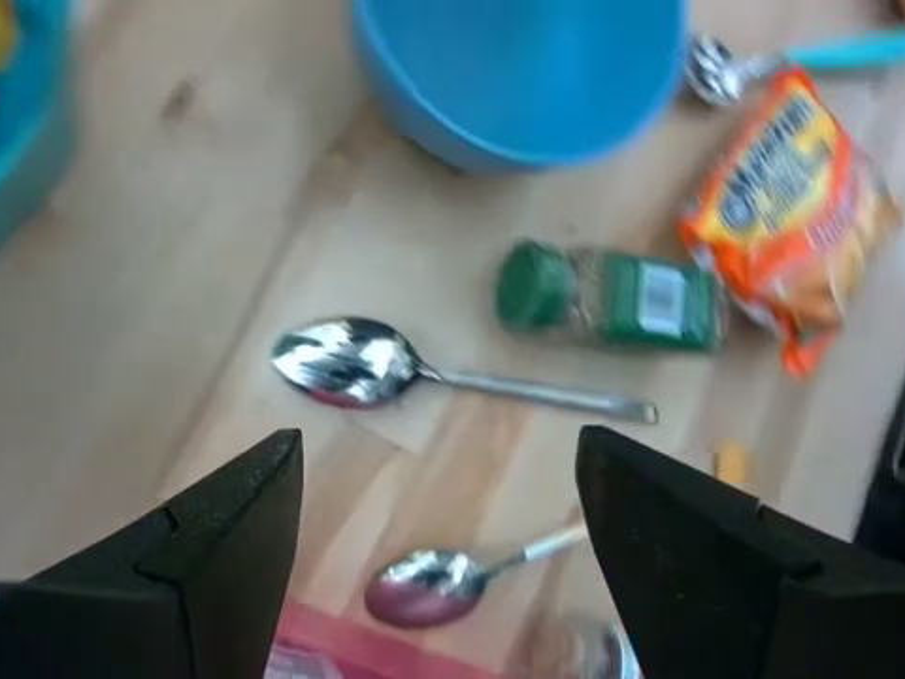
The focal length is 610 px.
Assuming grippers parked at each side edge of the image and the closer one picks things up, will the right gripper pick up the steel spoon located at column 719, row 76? yes
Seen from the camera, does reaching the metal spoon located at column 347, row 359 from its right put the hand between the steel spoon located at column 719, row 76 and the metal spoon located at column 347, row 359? yes
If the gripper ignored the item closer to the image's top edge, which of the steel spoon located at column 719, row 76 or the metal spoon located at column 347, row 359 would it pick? the metal spoon
